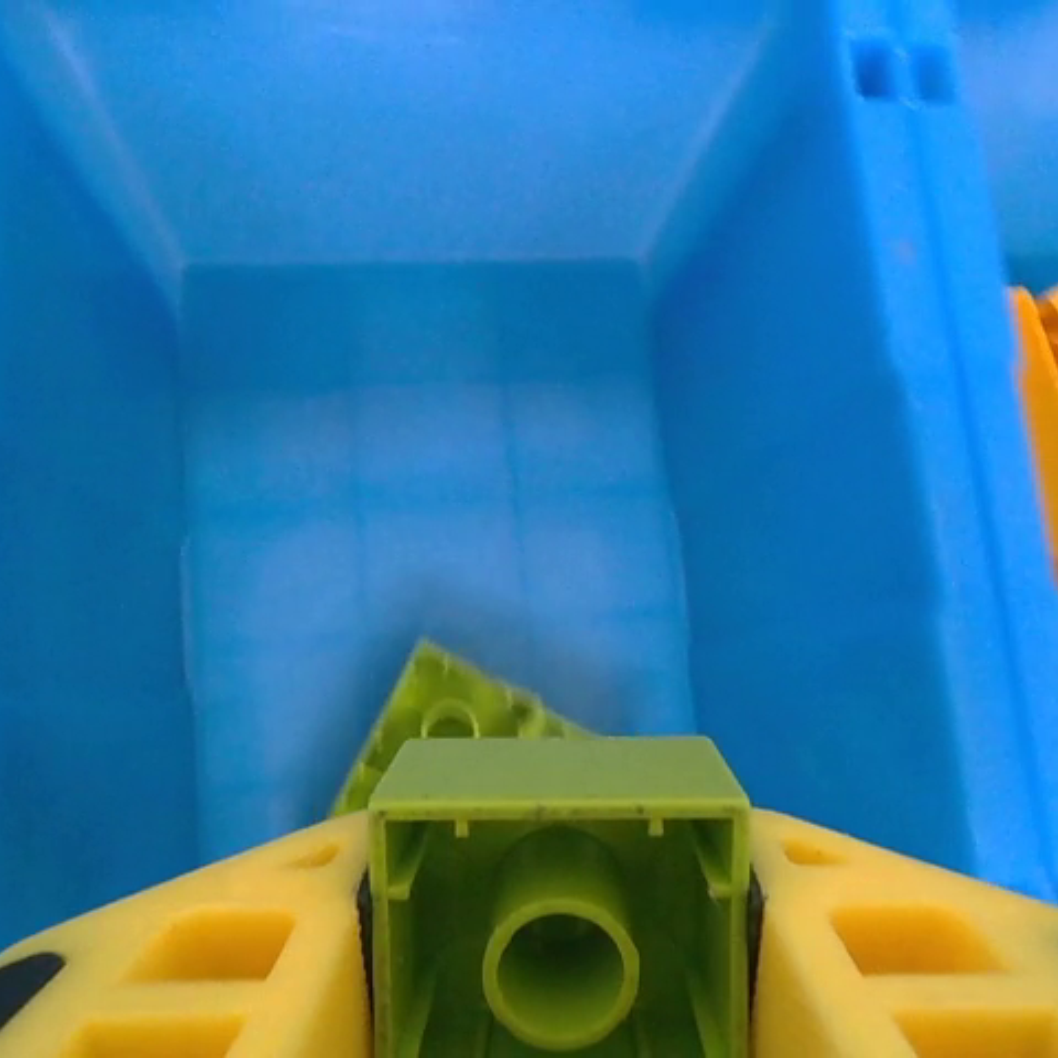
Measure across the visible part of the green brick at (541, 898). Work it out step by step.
True size ≈ 3.1 cm
Edges: (373, 898), (746, 898)
Size in the image = 746 - 373 = 373 px
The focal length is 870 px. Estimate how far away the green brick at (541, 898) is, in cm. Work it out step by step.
Depth = focal length * true size / size in the image = 870 * 3.1 / 373 = 7.2 cm
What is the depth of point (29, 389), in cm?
13.4
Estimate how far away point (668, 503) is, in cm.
23.7
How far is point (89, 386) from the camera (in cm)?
16.1
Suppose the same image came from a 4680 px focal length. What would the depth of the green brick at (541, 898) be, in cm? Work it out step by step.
Depth = focal length * true size / size in the image = 4680 * 3.1 / 373 = 38.9 cm
